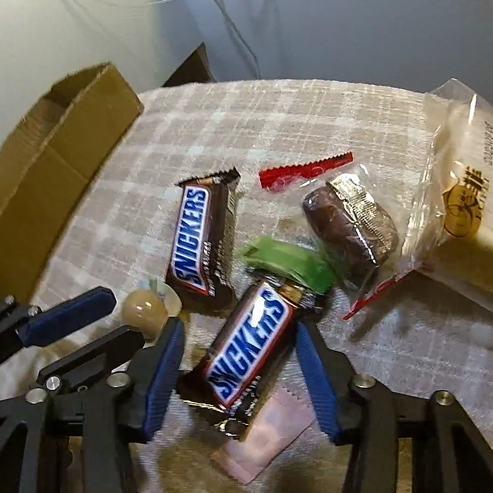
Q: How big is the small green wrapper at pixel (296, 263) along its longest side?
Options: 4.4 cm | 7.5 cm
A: 4.4 cm
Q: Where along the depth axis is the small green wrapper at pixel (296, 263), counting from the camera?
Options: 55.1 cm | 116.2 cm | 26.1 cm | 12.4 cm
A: 12.4 cm
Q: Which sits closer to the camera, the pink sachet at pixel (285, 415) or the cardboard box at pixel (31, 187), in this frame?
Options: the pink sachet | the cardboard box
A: the pink sachet
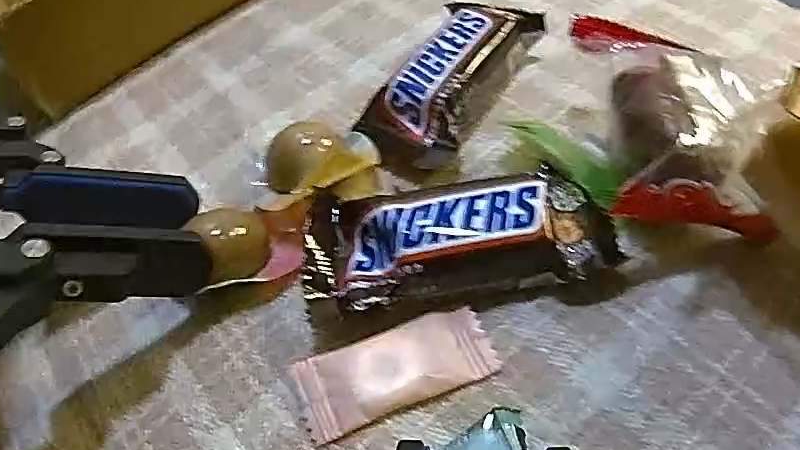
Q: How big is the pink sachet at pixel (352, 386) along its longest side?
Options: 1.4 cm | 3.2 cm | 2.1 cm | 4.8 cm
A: 4.8 cm
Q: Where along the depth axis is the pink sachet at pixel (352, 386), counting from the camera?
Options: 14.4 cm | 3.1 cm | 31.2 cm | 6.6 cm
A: 14.4 cm
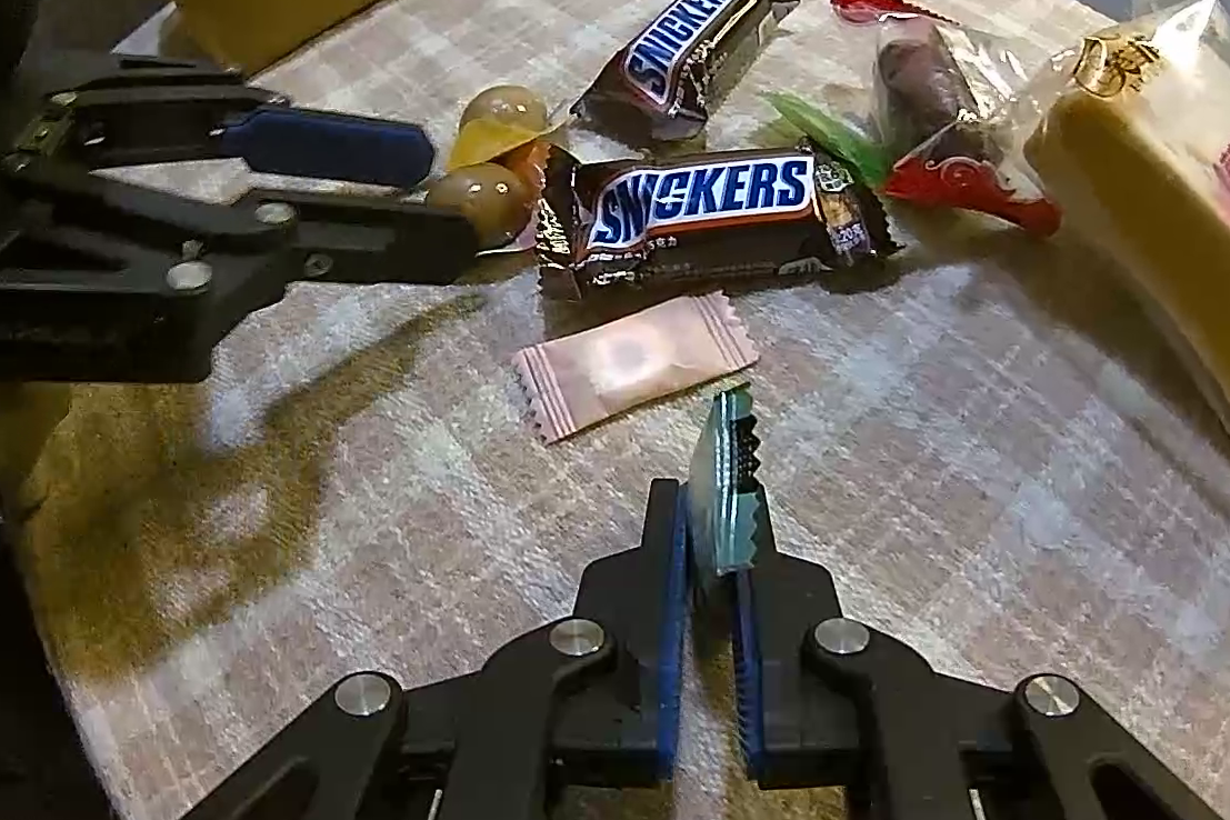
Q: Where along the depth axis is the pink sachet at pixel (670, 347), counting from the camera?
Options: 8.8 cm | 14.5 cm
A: 14.5 cm
